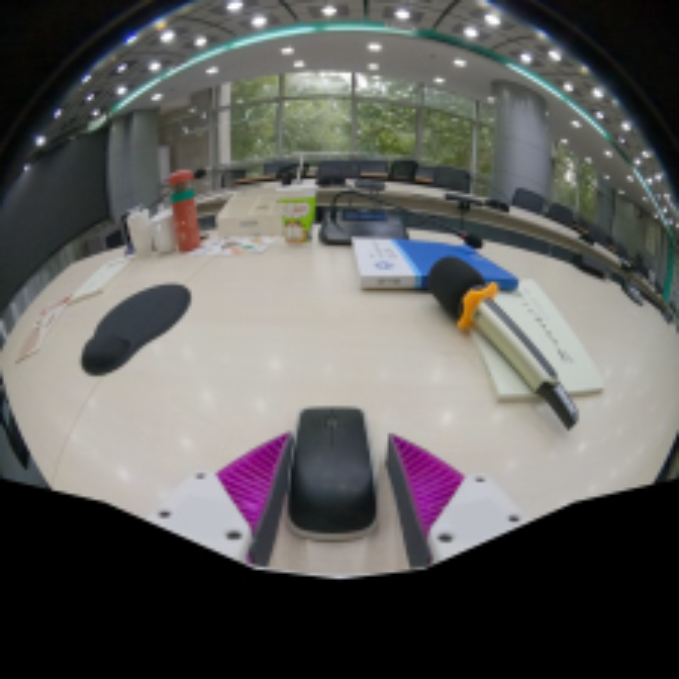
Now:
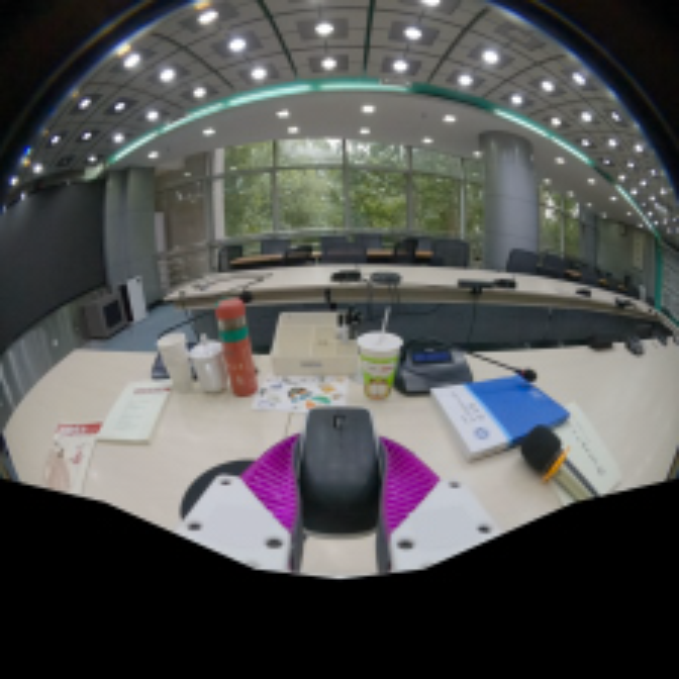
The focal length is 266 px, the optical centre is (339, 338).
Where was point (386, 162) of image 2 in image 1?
[399, 97]
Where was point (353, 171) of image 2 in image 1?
[363, 103]
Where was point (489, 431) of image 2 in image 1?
[394, 265]
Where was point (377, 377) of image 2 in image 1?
[291, 218]
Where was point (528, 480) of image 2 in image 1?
[440, 325]
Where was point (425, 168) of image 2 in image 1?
[437, 105]
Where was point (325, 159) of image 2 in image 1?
[335, 90]
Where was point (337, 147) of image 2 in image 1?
[347, 79]
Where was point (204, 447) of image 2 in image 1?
[138, 284]
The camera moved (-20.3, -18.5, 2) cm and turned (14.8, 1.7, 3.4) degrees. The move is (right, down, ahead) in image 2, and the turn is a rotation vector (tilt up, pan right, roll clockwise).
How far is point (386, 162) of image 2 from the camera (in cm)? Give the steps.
Same point in image 1: (399, 97)
Lens distortion: too large to triangulate
Depth by eye ≈ 435.3 cm
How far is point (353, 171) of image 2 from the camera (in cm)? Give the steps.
Same point in image 1: (363, 103)
Lens distortion: too large to triangulate
Depth by eye ≈ 442.3 cm
